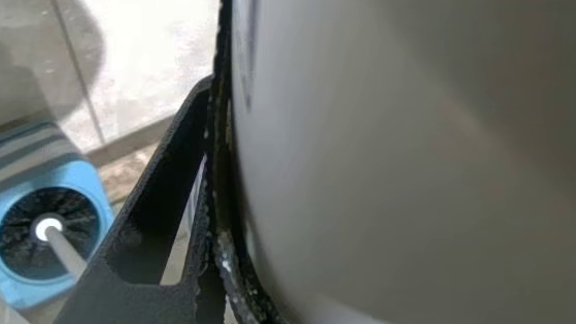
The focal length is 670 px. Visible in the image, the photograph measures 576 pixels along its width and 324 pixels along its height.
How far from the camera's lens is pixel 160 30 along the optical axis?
70.1 centimetres

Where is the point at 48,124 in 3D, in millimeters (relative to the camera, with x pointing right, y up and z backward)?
(-223, 35, -624)

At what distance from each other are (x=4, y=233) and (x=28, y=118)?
167mm

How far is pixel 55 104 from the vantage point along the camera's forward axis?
663 millimetres

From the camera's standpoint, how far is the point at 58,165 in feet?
1.78

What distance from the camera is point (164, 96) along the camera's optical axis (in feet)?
2.37

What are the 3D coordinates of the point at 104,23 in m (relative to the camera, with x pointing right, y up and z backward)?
(-0.185, 0.139, -0.667)

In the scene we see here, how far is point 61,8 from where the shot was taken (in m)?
0.64

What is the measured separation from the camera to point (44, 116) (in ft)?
2.17

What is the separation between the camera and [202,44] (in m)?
0.73

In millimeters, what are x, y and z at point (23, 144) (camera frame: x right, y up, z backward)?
(-229, 15, -581)

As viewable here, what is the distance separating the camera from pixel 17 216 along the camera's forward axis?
1.710 ft

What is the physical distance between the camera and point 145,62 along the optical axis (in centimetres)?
70.2
